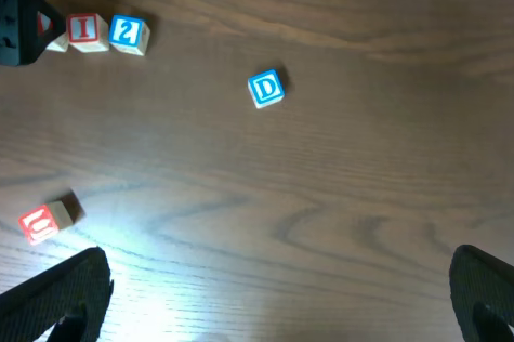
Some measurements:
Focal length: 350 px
Move the end effector until it points at the block at (130, 33) — how far in each direction, sideways and vertical (centimeters)? Round it.
15 cm left and 3 cm up
How far ahead of your fingertips is the block at (130, 33), counting only the way the gripper faces (centimeters)? Round it.
29 cm
